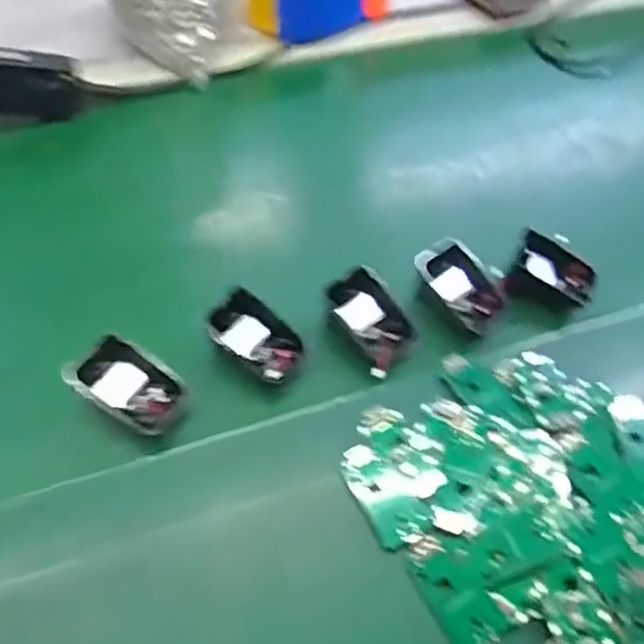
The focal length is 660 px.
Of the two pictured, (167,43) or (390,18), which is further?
(390,18)

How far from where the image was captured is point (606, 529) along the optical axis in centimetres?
39.2

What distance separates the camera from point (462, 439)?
430 mm

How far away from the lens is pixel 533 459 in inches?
16.31

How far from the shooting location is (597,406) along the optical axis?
44.6 centimetres

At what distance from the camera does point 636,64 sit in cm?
87.1

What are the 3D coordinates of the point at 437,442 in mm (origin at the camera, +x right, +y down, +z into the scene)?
(76, 78, 430)

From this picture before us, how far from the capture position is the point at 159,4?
64.5 cm

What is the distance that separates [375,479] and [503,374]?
4.88 inches

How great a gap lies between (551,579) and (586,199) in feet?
2.770

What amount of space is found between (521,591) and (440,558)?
0.049 m

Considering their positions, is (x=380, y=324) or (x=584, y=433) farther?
(x=380, y=324)

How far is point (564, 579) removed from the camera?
377 mm

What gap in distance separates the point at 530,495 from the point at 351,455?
11.2 centimetres

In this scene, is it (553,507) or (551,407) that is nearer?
(553,507)

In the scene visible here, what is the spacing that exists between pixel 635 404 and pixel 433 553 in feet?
0.598

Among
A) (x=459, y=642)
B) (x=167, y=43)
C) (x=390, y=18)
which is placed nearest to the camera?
(x=459, y=642)

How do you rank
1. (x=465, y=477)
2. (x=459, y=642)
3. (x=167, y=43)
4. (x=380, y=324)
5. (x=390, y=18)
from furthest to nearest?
(x=390, y=18)
(x=167, y=43)
(x=380, y=324)
(x=465, y=477)
(x=459, y=642)

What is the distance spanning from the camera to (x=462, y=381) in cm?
46.3

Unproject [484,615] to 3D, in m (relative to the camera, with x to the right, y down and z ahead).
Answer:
(0.092, 0.166, 0.372)

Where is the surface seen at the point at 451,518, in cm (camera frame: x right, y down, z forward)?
(7.9, 11.9, 40.1)

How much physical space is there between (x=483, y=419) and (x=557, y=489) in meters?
0.063

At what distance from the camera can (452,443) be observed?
1.407 feet
